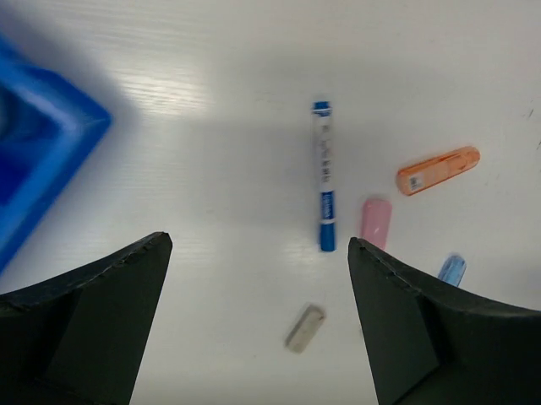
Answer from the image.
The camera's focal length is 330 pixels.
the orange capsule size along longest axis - 3.4 in.
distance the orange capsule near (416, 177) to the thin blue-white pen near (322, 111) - 4.4 in.
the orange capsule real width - 1.0 in.
